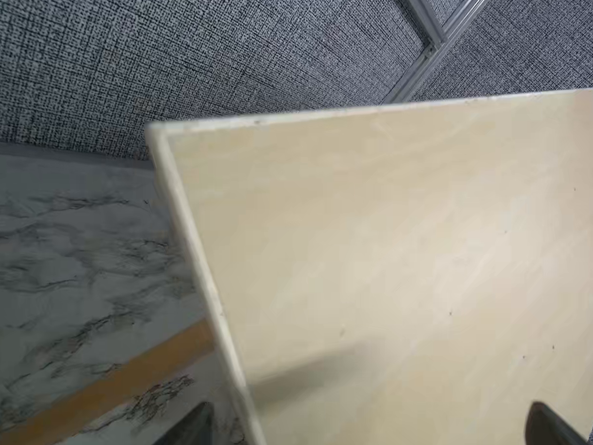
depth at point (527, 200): 189 mm
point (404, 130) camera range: 132 mm
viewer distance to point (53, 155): 489 mm
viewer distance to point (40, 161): 472 mm
